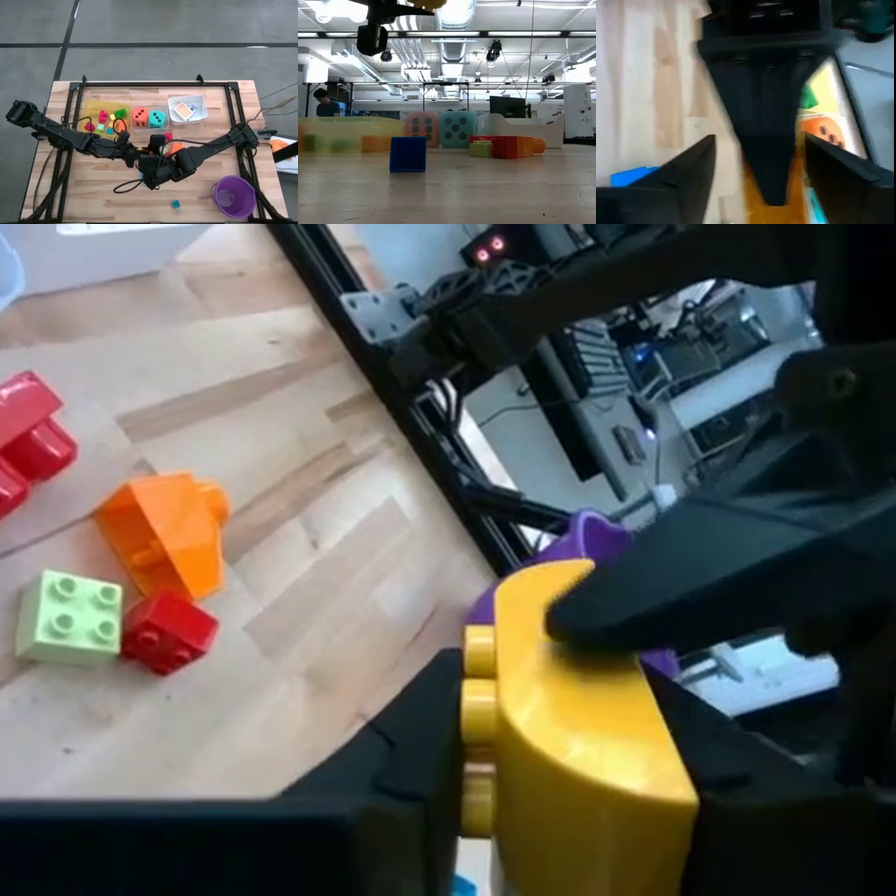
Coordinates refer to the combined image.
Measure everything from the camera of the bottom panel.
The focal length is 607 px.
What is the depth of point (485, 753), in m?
0.08
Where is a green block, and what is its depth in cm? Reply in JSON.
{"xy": [83, 618], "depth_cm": 24.5}
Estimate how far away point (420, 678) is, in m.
0.09
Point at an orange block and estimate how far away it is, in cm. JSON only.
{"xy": [174, 533], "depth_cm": 28.5}
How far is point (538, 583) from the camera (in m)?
0.10
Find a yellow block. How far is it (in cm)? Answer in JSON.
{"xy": [571, 713], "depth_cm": 7.0}
